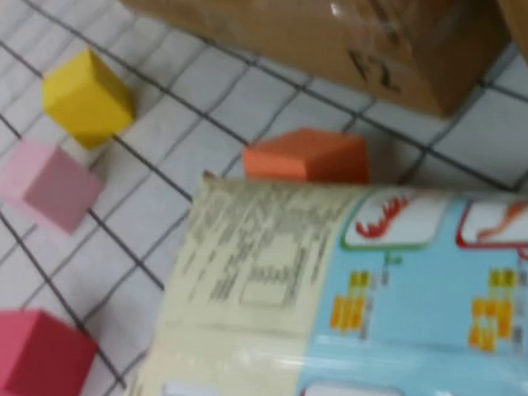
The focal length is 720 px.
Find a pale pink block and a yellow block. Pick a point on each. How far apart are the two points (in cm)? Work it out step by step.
Pale pink block: pixel (48, 186), depth ≈ 35.6 cm
Yellow block: pixel (89, 94), depth ≈ 38.2 cm
Gap across the image ≈ 5.3 cm
Depth gap = 38.2 - 35.6 = 2.6 cm
Total distance = sqrt(gap across the image^2 + depth gap^2) = sqrt(5.3^2 + 2.6^2) = 5.9 cm
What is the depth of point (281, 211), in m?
0.217
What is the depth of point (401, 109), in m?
0.308
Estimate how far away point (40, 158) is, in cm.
35.7
